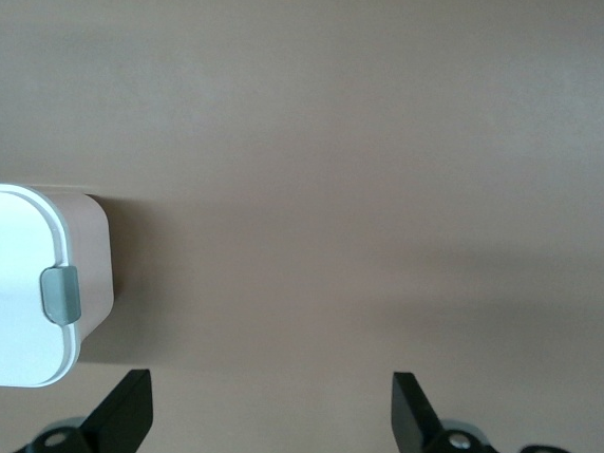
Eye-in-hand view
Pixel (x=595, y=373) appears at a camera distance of 0.57 metres.
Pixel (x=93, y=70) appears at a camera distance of 0.55 metres.
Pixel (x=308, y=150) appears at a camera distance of 0.55 metres.
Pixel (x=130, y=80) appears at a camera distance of 0.55 metres.
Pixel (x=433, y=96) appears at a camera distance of 0.52 metres.
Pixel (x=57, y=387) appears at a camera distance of 0.63 metres.
